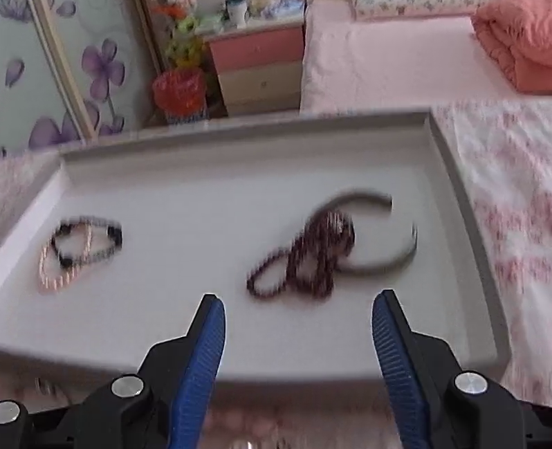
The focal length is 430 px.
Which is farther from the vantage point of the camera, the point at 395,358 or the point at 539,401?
the point at 539,401

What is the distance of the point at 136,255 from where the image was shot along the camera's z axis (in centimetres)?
27.5

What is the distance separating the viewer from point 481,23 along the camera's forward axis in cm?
120.7

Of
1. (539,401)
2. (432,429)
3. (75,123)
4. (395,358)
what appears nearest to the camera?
(432,429)

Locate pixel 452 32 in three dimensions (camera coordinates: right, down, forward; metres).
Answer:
(0.624, -0.678, 1.319)

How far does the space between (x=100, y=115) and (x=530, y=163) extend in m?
1.76

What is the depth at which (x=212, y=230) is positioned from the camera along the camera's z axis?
279mm

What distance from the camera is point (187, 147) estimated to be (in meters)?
0.34

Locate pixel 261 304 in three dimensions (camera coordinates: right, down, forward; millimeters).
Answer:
(-8, 43, 226)

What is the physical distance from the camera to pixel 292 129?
316mm

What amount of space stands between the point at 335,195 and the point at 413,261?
3.03 inches

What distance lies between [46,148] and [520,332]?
1.56m

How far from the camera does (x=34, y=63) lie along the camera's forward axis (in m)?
1.28

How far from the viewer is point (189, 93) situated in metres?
1.89

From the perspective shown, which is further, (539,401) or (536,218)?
(536,218)

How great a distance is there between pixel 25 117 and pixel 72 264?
1290mm

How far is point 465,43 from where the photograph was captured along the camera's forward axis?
1.23 m

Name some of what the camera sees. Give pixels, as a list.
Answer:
- dark red string (307, 259)
